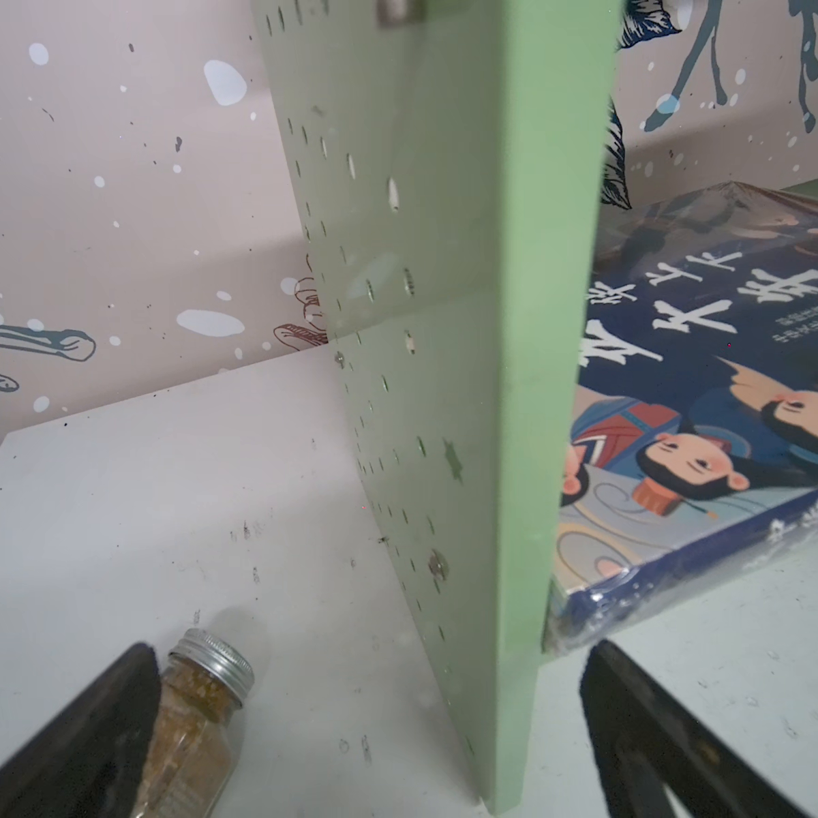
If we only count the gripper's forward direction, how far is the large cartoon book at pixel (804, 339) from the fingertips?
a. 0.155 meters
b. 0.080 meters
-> b. 0.080 meters
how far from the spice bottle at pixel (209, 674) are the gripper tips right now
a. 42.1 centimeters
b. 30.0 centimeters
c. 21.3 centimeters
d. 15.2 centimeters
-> d. 15.2 centimeters
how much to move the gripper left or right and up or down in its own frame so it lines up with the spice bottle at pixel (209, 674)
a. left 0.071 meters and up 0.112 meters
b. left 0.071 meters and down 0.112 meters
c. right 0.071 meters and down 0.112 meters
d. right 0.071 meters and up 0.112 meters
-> b. left 0.071 meters and down 0.112 meters
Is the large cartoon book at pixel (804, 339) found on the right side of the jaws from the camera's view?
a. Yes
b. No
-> a. Yes
